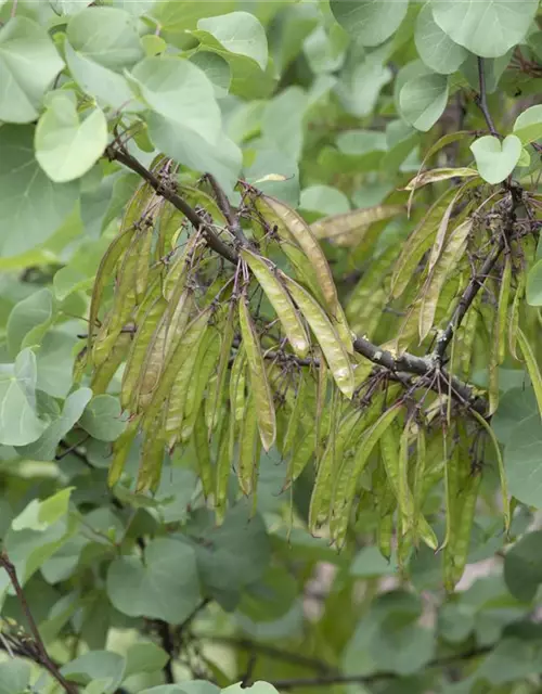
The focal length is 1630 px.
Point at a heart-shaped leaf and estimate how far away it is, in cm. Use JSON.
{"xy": [156, 582], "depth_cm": 111.9}
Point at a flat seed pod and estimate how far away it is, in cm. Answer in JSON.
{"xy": [258, 378], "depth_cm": 88.0}
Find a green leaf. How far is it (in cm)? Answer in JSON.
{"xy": [229, 552], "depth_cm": 119.6}
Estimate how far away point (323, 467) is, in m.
0.92
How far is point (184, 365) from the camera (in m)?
0.91
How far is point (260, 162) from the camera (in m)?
1.20
